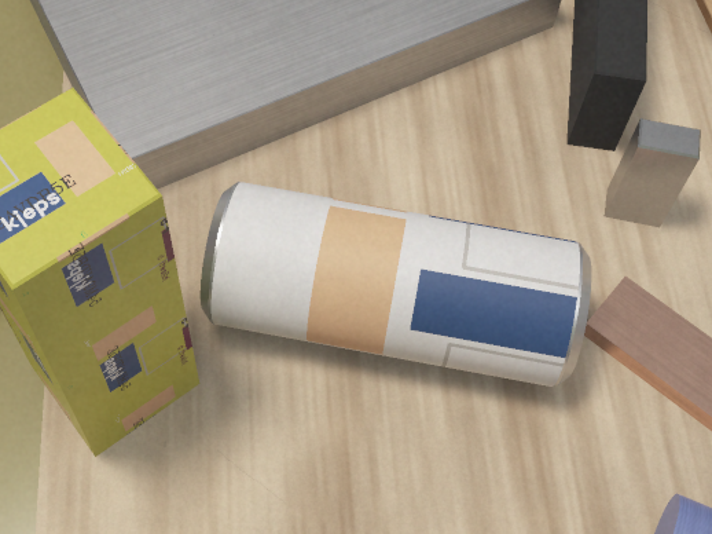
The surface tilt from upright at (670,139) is 90°.
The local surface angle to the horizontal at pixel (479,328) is 49°.
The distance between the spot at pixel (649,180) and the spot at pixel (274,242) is 15 cm.
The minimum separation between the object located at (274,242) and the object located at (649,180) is 4 cm.
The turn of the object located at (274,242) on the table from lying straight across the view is 10°.
